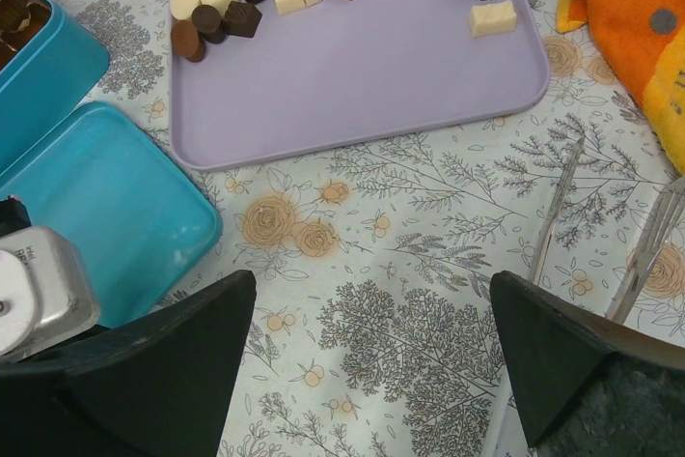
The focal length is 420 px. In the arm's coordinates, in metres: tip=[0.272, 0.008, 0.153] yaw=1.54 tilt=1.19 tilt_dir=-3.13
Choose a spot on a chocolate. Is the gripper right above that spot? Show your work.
Chocolate: at (241, 21)
Going straight down, the gripper lands at: (396, 321)
Gap right in the picture ≈ -0.128 m
Gap up in the picture ≈ 0.251 m
Picture right, in the arm's axes = (cos(yaw), sin(yaw)) = (cos(1.54), sin(1.54)) = (0.031, 1.000)
Picture up, in the arm's axes = (-sin(yaw), cos(yaw)) = (-1.000, 0.031)
Move = gap right · picture right + gap up · picture up = -0.128 · (0.031, 1.000) + 0.251 · (-1.000, 0.031) = (-0.255, -0.120) m
Target = tip + move = (0.272, 0.008) + (-0.255, -0.120) = (0.017, -0.112) m
Distance to move = √((-0.255)² + (-0.120)²) = 0.282 m
Lined up (within 0.02 m)? 0.282 ≥ 0.02, so no
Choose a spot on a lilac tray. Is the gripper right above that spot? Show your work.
Lilac tray: at (366, 70)
Going straight down, the gripper lands at: (396, 321)
Gap right in the picture ≈ -0.021 m
Gap up in the picture ≈ 0.204 m
Picture right, in the arm's axes = (cos(yaw), sin(yaw)) = (cos(1.54), sin(1.54)) = (0.031, 1.000)
Picture up, in the arm's axes = (-sin(yaw), cos(yaw)) = (-1.000, 0.031)
Move = gap right · picture right + gap up · picture up = -0.021 · (0.031, 1.000) + 0.204 · (-1.000, 0.031) = (-0.205, -0.015) m
Target = tip + move = (0.272, 0.008) + (-0.205, -0.015) = (0.067, -0.007) m
Distance to move = √((-0.205)² + (-0.015)²) = 0.206 m
Lined up (within 0.02 m)? 0.206 ≥ 0.02, so no
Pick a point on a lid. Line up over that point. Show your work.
Lid: at (101, 188)
Going straight down, the gripper lands at: (396, 321)
Gap right in the picture ≈ -0.242 m
Gap up in the picture ≈ 0.109 m
Picture right, in the arm's axes = (cos(yaw), sin(yaw)) = (cos(1.54), sin(1.54)) = (0.031, 1.000)
Picture up, in the arm's axes = (-sin(yaw), cos(yaw)) = (-1.000, 0.031)
Move = gap right · picture right + gap up · picture up = -0.242 · (0.031, 1.000) + 0.109 · (-1.000, 0.031) = (-0.117, -0.239) m
Target = tip + move = (0.272, 0.008) + (-0.117, -0.239) = (0.155, -0.231) m
Distance to move = √((-0.117)² + (-0.239)²) = 0.266 m
Lined up before moving (within 0.02 m)? 0.266 ≥ 0.02, so no
